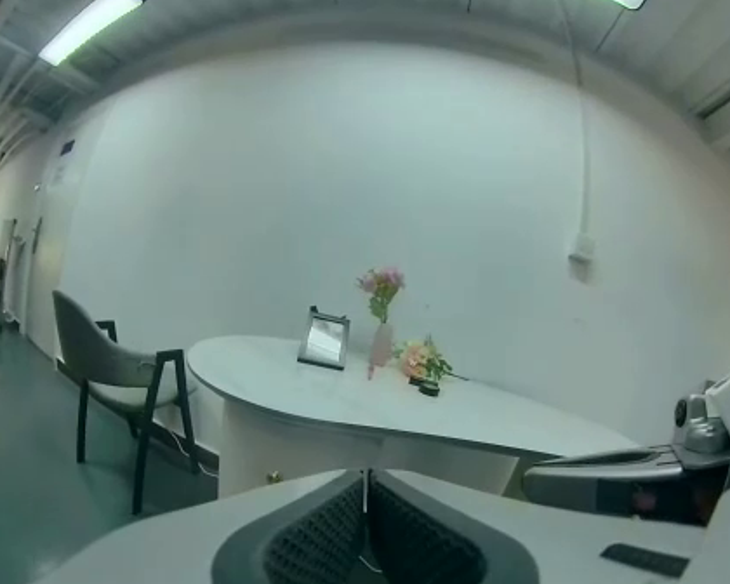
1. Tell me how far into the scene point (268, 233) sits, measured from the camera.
107cm
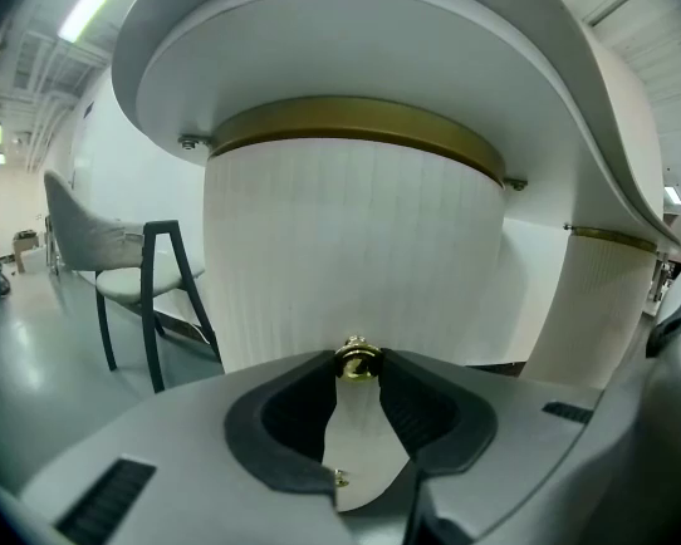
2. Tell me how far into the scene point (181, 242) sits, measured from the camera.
55cm
